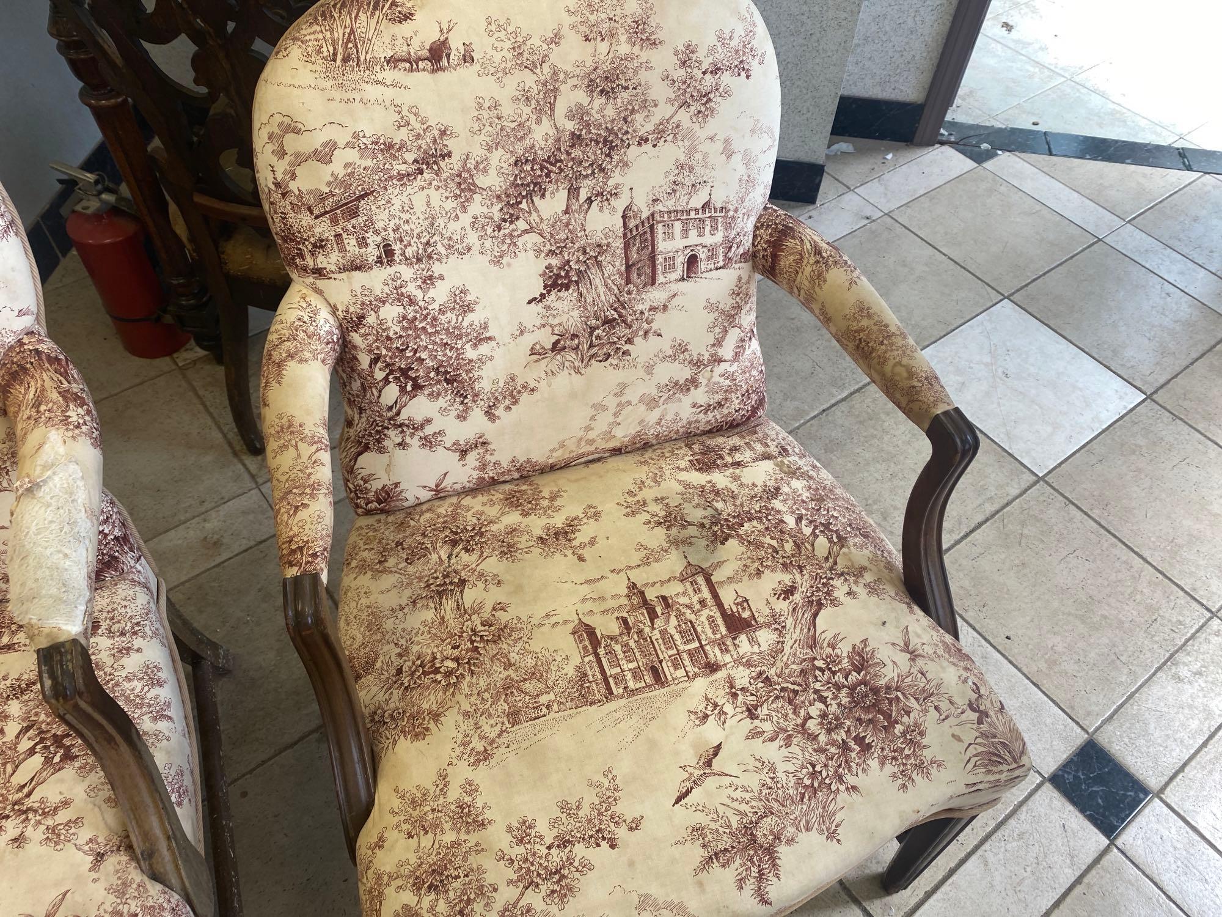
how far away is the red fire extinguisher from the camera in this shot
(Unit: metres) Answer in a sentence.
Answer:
The camera is separated from the red fire extinguisher by 1.62 metres.
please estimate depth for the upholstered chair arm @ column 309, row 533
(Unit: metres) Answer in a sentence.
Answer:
Judging by eye, the upholstered chair arm @ column 309, row 533 is 0.88 metres from the camera.
